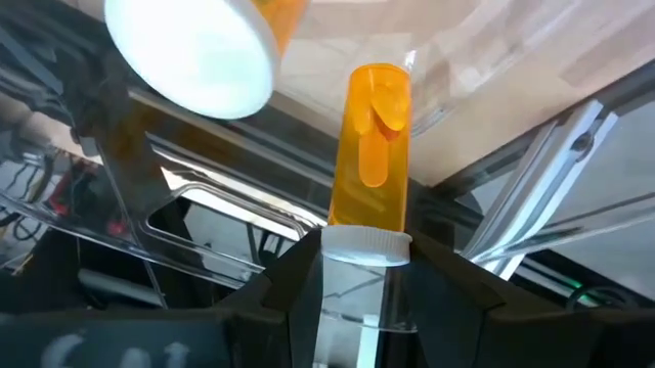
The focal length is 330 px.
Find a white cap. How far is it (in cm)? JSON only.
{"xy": [364, 245], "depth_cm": 8.6}
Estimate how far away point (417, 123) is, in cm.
18.7
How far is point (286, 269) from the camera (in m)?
0.077
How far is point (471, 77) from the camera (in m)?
0.155
